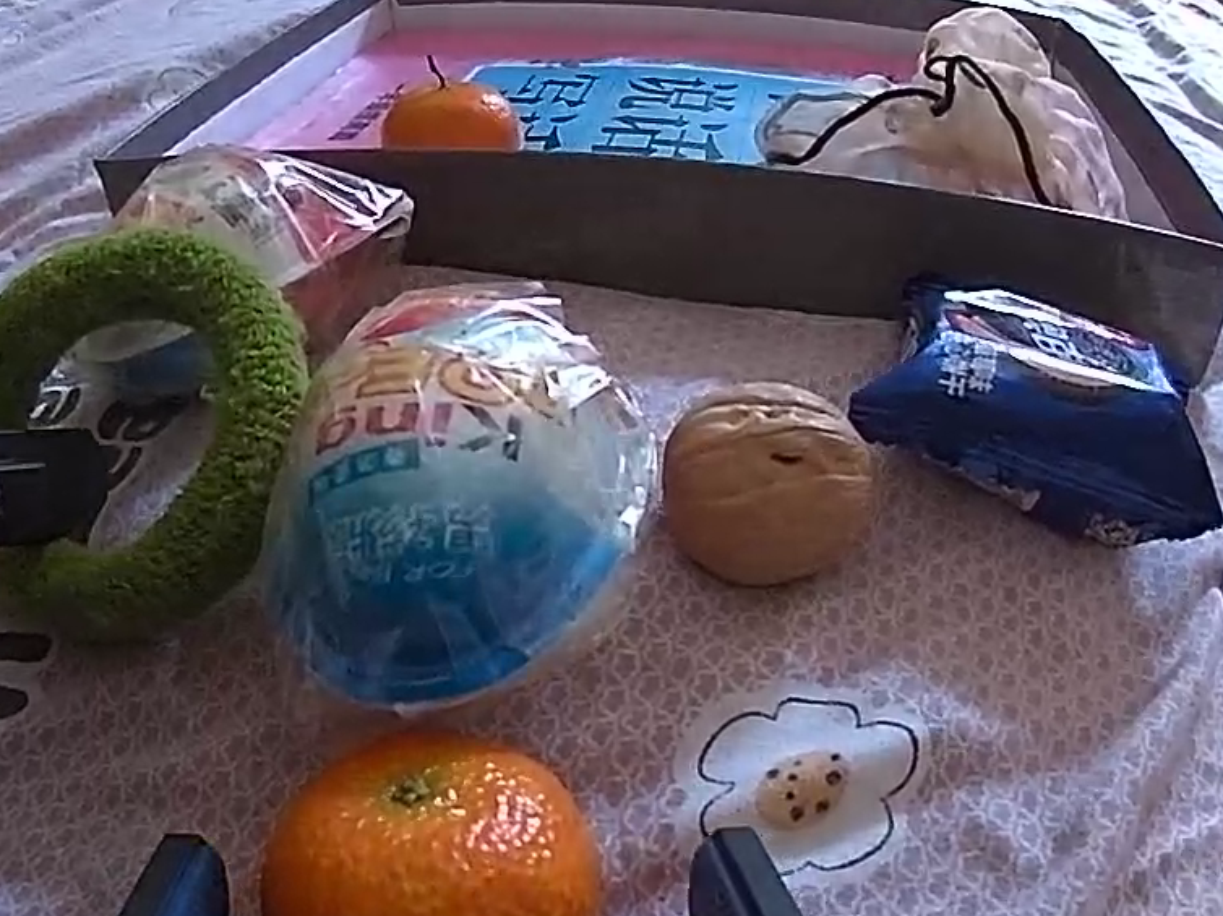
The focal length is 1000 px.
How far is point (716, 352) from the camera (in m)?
0.199
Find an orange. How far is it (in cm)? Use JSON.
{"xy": [435, 869], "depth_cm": 10.5}
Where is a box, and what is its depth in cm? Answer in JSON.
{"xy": [659, 226], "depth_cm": 21.6}
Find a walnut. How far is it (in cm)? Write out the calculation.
Position in the image: (768, 467)
Edges: (769, 385), (769, 584)
Span in the image = 584 - 385 = 199 px
Actual span ≈ 3.1 cm
Depth = focal length * actual span / span in the image = 1000 * 3.1 / 199 = 15.6 cm
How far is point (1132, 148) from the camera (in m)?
0.239
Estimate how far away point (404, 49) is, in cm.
37.9
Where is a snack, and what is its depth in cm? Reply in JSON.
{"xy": [1047, 409], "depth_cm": 14.2}
